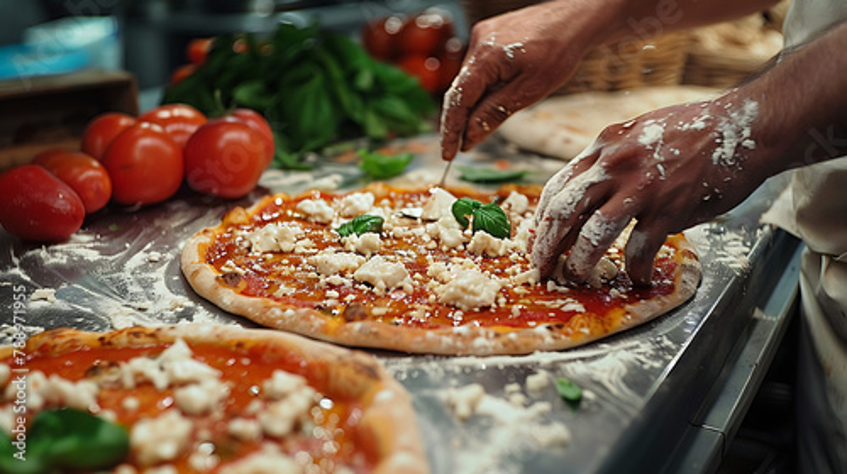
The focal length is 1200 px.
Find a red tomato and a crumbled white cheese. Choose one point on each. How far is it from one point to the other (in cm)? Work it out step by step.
Red tomato: at (144, 165), depth ≈ 87.0 cm
Crumbled white cheese: at (160, 437), depth ≈ 57.8 cm
Offset in the image plane ≈ 16.7 cm
Depth offset = 87.0 - 57.8 = 29.2 cm
Distance = √(offset in the image plane² + depth offset²) = √(16.7² + 29.2²) = 33.6 cm
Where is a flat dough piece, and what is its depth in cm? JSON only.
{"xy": [588, 117], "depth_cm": 107.0}
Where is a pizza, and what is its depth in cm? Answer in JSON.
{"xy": [420, 275], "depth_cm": 74.7}
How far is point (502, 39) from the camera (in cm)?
83.6
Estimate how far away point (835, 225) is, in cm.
78.3
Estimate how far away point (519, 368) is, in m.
0.66
